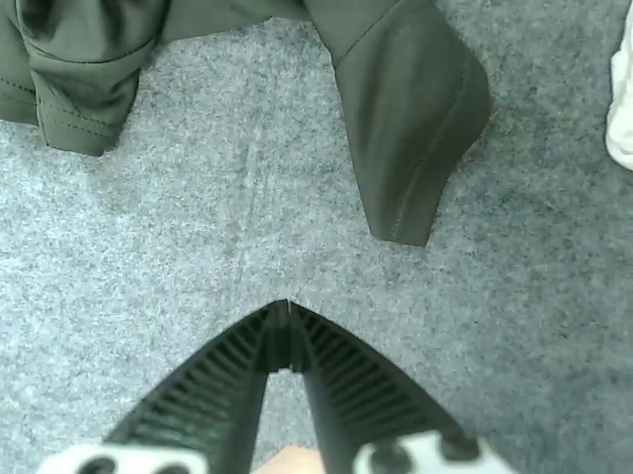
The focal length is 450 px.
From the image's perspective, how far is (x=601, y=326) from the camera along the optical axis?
23.2 cm

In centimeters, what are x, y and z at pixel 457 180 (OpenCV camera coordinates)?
(7.2, -2.9, 22.5)

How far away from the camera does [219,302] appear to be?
240 mm

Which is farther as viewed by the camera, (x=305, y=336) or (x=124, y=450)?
(x=305, y=336)

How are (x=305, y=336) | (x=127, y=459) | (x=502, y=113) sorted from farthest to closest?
(x=502, y=113)
(x=305, y=336)
(x=127, y=459)

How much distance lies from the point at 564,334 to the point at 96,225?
0.830ft

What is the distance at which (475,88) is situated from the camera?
200mm

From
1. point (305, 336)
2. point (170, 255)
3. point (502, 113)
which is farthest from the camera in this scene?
point (170, 255)

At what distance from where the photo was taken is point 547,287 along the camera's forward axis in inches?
9.08

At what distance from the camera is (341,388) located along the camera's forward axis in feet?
0.303

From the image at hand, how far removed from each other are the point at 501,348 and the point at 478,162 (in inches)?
3.87

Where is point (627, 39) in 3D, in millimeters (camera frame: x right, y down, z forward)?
(145, -92, 206)

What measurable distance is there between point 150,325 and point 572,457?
241 mm

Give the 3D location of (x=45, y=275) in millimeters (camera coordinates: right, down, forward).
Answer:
(-146, 20, 244)

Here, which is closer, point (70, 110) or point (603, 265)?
point (70, 110)

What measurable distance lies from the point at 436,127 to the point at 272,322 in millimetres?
129

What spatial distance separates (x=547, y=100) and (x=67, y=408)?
30.3 cm

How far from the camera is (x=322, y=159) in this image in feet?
0.743

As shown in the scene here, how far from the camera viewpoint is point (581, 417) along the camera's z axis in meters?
0.240

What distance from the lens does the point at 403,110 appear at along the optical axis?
0.200 m

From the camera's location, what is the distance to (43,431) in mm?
257

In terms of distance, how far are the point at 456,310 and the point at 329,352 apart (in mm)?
147
